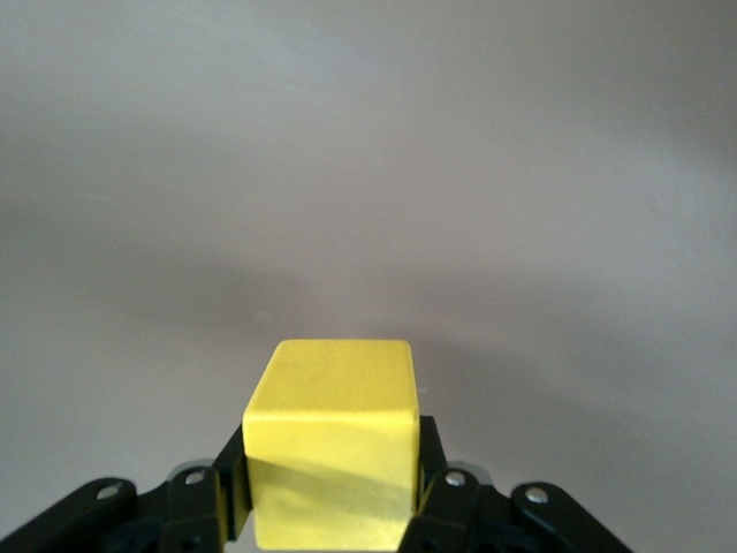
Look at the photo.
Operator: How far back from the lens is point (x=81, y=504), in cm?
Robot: 10.3 centimeters
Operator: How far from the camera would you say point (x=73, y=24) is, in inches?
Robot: 10.2 inches
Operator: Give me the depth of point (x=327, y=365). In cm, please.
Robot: 15.2 centimeters
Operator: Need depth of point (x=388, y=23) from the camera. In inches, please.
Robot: 9.6 inches
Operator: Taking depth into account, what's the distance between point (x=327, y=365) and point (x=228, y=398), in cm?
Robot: 18.8 centimeters
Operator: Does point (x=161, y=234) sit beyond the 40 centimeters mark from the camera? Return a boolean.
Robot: false
